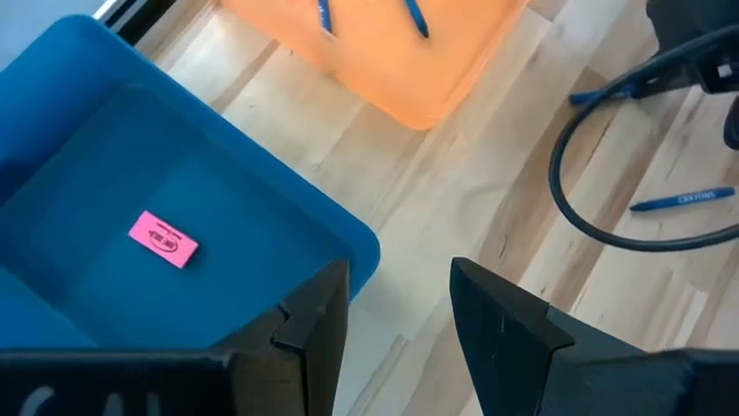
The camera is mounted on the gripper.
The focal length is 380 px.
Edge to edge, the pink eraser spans 2.1 cm.
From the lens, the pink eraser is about 27.0 cm away.
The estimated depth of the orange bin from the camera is 31.3 cm.
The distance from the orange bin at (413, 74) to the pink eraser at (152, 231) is 23.8 cm.
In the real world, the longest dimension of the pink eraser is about 4.8 cm.
